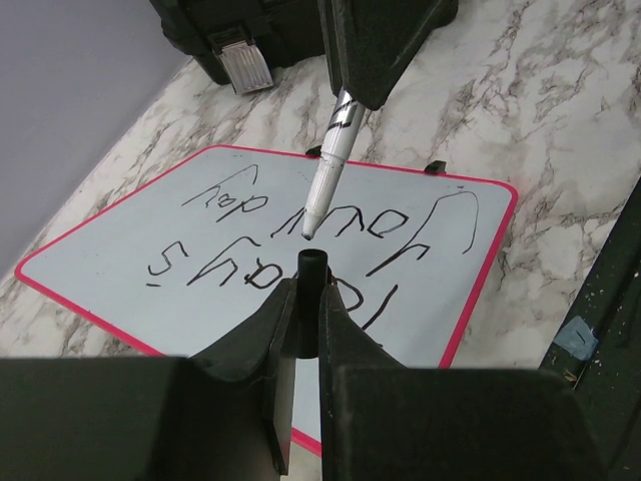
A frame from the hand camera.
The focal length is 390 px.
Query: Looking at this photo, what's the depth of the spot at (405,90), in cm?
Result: Roughly 52 centimetres.
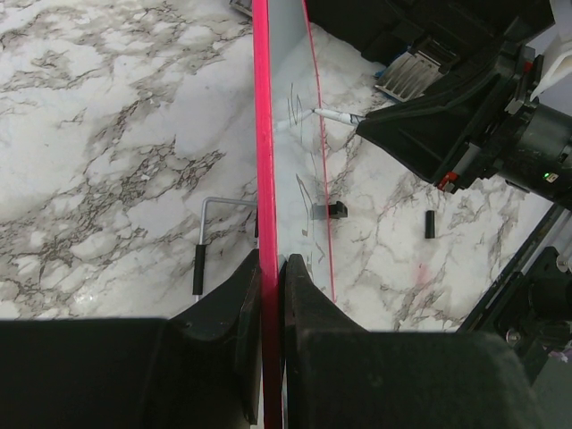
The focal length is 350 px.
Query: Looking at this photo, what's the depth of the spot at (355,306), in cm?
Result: Roughly 43 centimetres.
